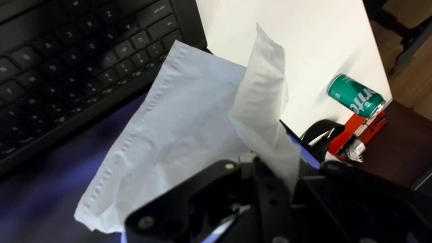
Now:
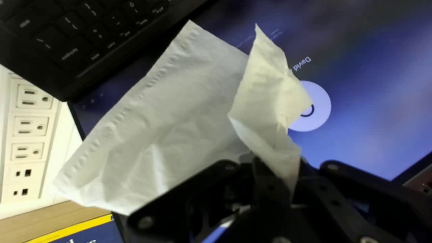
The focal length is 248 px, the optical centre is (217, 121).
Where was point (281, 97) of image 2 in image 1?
moved
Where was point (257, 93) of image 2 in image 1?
moved
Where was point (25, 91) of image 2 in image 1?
out of view
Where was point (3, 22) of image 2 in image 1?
out of view
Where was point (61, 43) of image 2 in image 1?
out of view
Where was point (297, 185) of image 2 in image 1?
on the gripper
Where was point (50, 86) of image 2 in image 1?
out of view
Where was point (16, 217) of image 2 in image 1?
out of view
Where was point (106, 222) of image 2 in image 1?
out of view
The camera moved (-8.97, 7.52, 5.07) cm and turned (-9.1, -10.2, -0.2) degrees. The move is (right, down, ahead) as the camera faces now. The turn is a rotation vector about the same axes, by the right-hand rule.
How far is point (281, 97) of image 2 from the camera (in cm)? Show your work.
Same point in image 1: it moved, so can't triangulate
Depth by eye ≈ 15.5 cm
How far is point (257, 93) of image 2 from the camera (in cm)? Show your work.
Same point in image 1: it moved, so can't triangulate
Depth by eye ≈ 15.5 cm
